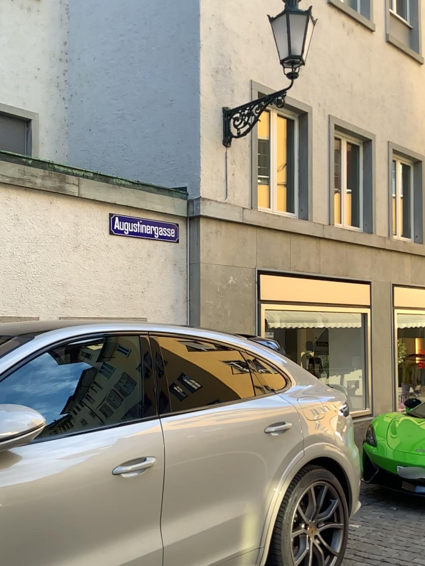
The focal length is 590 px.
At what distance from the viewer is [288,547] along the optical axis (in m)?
3.34

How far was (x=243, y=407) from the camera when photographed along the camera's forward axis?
128 inches

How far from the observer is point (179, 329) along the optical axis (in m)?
3.19

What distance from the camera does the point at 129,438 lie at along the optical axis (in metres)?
2.62

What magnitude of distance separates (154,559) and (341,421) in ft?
5.74

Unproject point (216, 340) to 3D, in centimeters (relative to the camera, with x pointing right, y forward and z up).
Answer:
(2, 340, -33)

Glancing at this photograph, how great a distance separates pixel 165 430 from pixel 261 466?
2.39ft

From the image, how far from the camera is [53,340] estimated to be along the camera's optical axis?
267 centimetres

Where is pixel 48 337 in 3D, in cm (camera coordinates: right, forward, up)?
(-74, 266, -25)

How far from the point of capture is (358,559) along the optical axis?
12.9ft

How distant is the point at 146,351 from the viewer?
9.81ft

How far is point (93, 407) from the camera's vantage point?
3.03m

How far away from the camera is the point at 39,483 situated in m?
2.25

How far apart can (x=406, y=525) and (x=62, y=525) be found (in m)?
3.34

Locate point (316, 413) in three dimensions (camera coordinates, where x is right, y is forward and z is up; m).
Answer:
(0.64, 3.64, -0.80)
